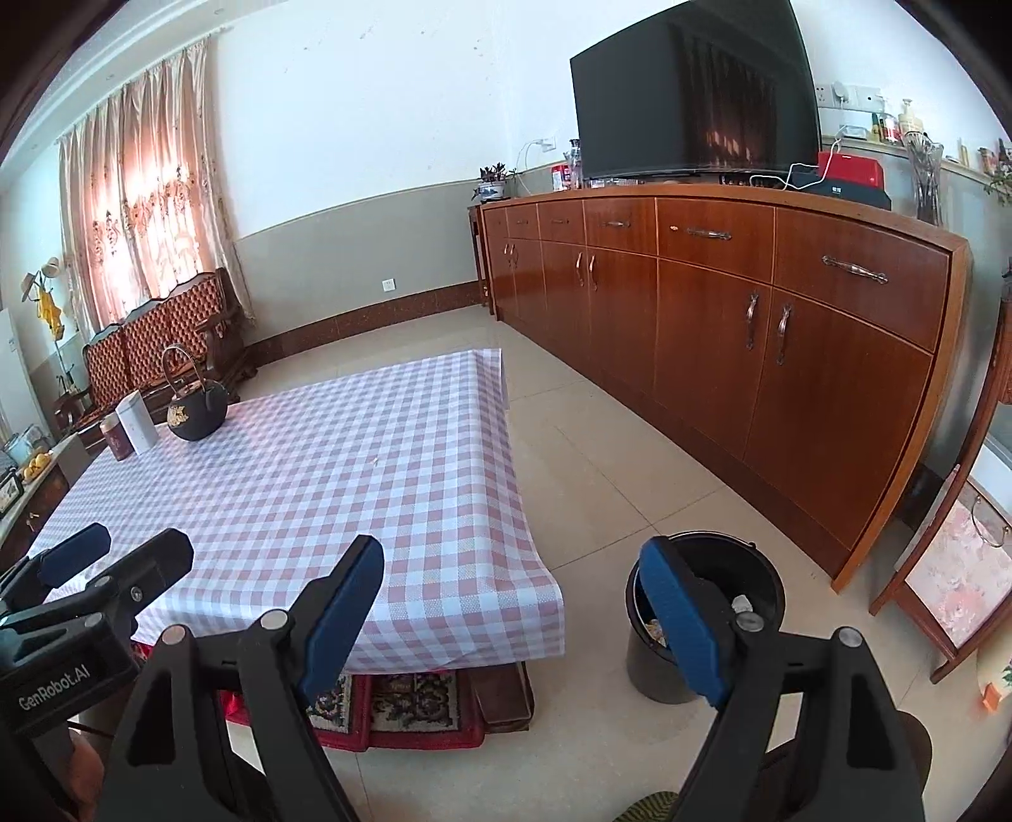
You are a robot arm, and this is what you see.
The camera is 243 millimeters above the work surface.
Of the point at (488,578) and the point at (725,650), the point at (488,578) is lower.
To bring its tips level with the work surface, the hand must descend 143 millimeters.
